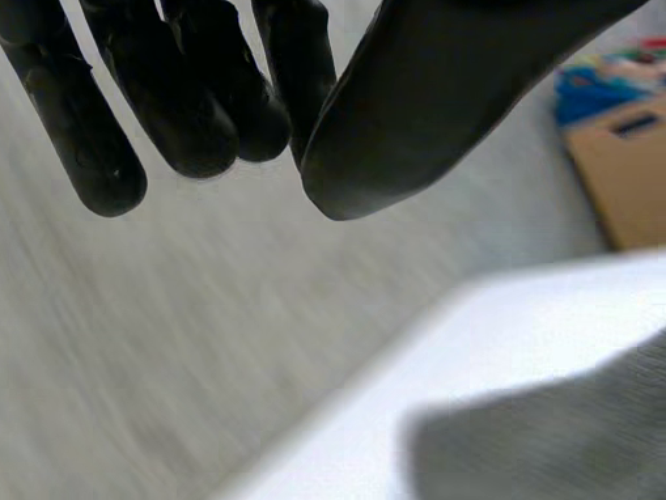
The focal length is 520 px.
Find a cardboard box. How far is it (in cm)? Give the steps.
Pixel: (633, 166)
Opposite edges: (621, 106), (637, 248)
Size in the image = sqrt((637 - 621)^2 + (248 - 106)^2) = 143 px
True size: about 31.6 cm
Depth = focal length * true size / size in the image = 520 * 31.6 / 143 = 114.9 cm
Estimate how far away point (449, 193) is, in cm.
97.9
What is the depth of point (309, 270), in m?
0.755
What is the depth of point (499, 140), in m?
1.119
